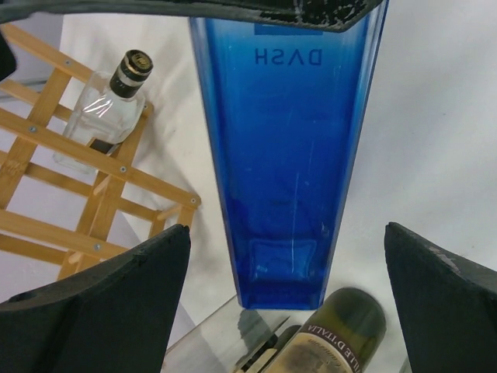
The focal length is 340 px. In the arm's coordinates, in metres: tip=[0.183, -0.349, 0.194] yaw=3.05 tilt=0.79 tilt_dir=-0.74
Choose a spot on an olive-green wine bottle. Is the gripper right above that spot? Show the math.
Olive-green wine bottle: at (336, 341)
Where the gripper would land: (321, 206)
Offset right in the picture ~ -0.024 m, ignoring height (the point only appears right of the landing spot because of the viewpoint)
Offset up in the picture ~ -0.182 m
Picture right, in the arm's axes = (cos(yaw), sin(yaw)) = (cos(3.05), sin(3.05)) = (-0.996, 0.091)
Picture up, in the arm's axes = (-sin(yaw), cos(yaw)) = (-0.091, -0.996)
Move = offset right * picture right + offset up * picture up = -0.024 * (-0.996, 0.091) + (-0.182) * (-0.091, -0.996) = (0.040, 0.179) m
Goal = tip + move = (0.183, -0.349) + (0.040, 0.179) = (0.223, -0.170) m
Length of the move = sqrt(0.040**2 + 0.179**2) = 0.183 m
Lined up (within 0.02 m)? 0.183 >= 0.02, so no
